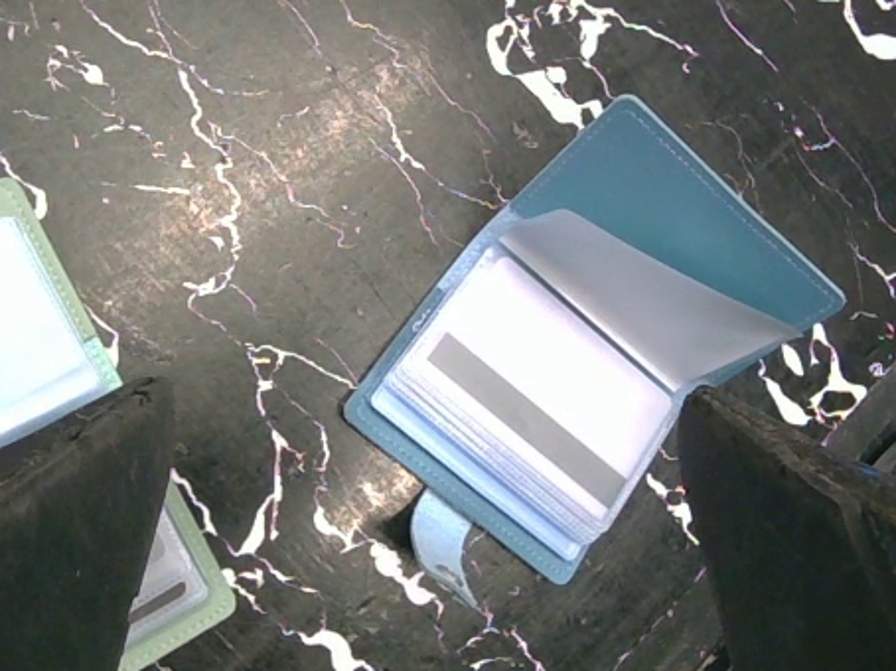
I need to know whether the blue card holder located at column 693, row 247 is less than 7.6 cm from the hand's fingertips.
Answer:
no
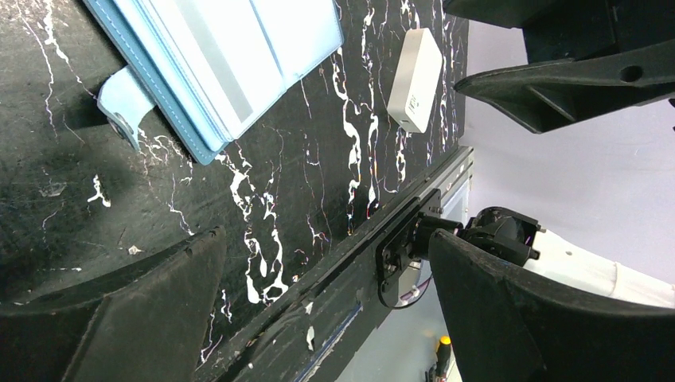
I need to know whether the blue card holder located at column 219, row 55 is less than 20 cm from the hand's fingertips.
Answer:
yes
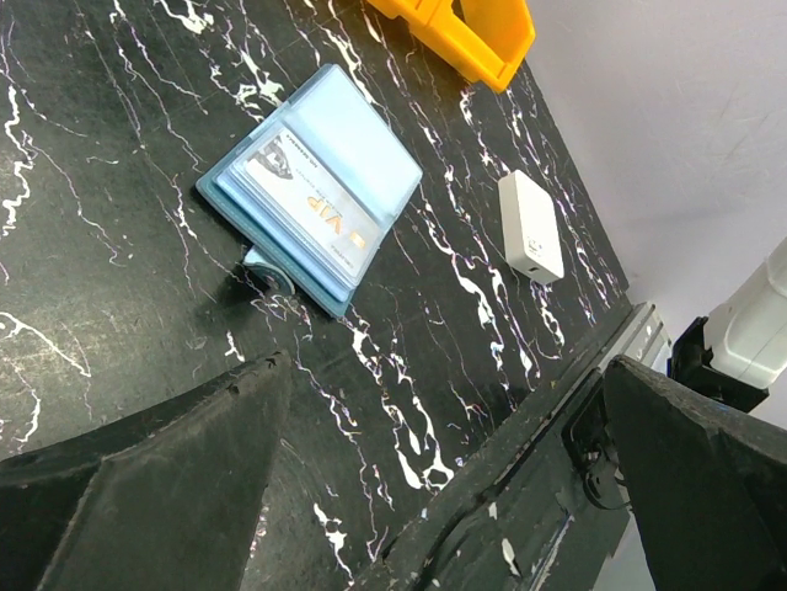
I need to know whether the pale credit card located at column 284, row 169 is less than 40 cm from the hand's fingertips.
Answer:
yes
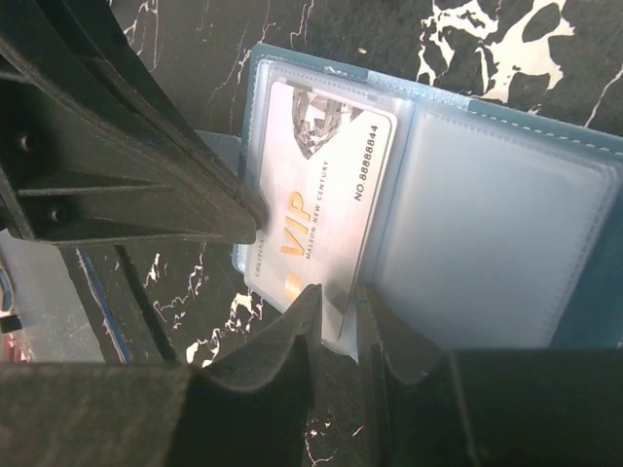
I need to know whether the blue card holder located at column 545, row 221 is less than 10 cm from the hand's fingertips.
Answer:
yes
